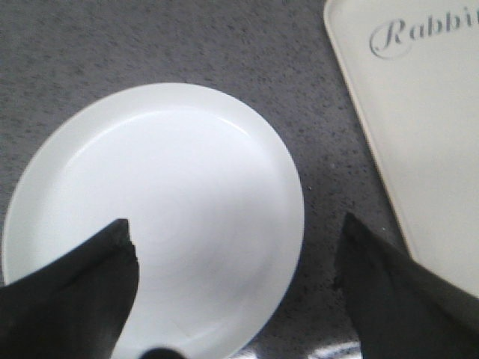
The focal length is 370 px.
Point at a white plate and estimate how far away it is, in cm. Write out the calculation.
Location: (177, 158)
Endpoints: (48, 138), (279, 301)
Apparent size = sqrt((279 - 48)**2 + (301 - 138)**2) = 283 px
Actual size ~ 18.4 cm
Distance = focal length * actual size / apparent size = 370 * 18.4 / 283 = 24.1 cm
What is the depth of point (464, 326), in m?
0.063
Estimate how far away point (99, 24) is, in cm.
30.7
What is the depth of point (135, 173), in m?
0.257
